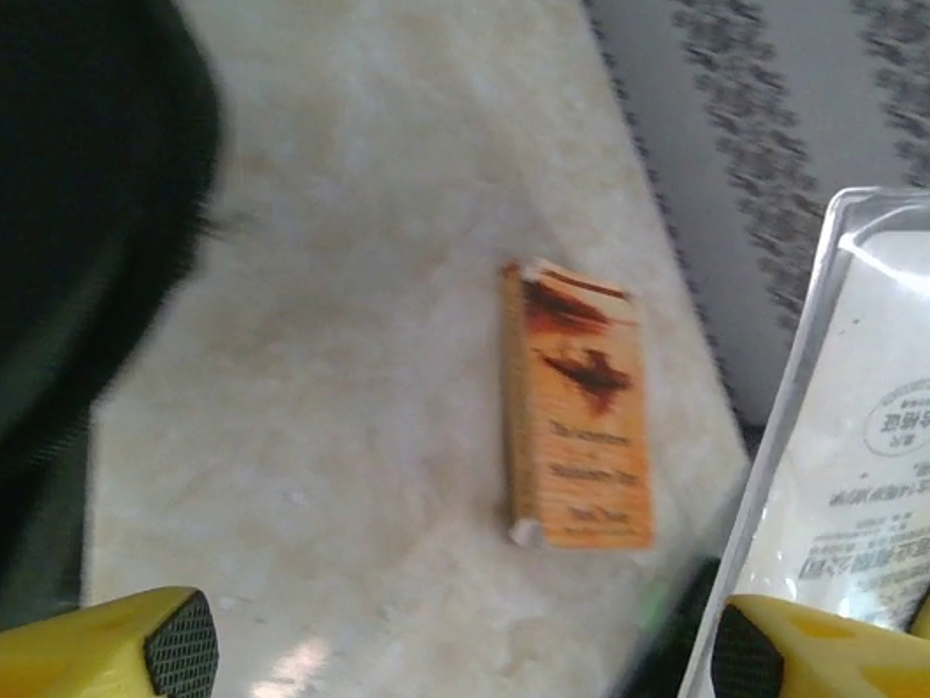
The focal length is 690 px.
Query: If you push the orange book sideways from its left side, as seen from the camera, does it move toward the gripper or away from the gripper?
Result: away from the gripper
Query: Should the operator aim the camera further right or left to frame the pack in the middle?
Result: right
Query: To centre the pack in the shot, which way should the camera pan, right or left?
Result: right
